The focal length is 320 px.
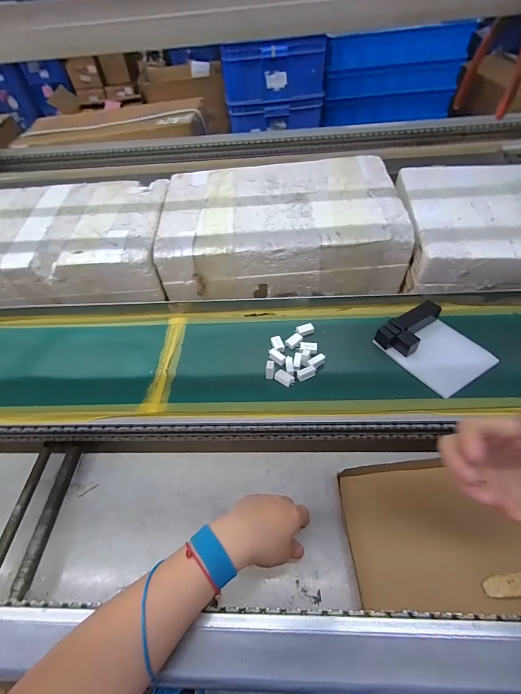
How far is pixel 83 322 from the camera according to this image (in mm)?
560

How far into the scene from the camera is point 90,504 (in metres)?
0.475

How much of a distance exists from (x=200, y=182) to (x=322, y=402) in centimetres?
55.8

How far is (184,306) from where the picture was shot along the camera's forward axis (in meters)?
0.544

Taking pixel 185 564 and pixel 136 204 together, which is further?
pixel 136 204

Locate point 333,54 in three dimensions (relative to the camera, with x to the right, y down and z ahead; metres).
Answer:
(0.339, -1.355, 1.478)

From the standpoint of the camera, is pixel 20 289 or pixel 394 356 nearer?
pixel 394 356

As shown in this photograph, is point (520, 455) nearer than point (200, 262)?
Yes

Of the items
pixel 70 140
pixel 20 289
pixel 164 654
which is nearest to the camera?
pixel 164 654

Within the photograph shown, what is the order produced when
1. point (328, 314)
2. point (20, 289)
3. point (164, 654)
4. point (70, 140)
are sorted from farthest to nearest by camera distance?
point (70, 140), point (20, 289), point (328, 314), point (164, 654)

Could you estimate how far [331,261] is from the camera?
0.575 meters

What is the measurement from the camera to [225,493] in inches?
18.63

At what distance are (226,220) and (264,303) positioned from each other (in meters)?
0.182

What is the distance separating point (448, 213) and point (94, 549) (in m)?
0.787

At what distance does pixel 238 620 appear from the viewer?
29.5 cm

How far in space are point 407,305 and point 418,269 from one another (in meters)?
0.088

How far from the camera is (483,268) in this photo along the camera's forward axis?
53.2 cm

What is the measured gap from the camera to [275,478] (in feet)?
1.574

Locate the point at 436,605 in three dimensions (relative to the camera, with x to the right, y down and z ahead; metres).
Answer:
(0.210, 0.308, 0.380)

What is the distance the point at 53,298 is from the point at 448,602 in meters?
0.779

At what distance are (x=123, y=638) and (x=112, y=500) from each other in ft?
0.809

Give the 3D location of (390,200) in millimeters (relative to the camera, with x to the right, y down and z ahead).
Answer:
(244, -275, 601)

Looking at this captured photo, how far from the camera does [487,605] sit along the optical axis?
0.371 m
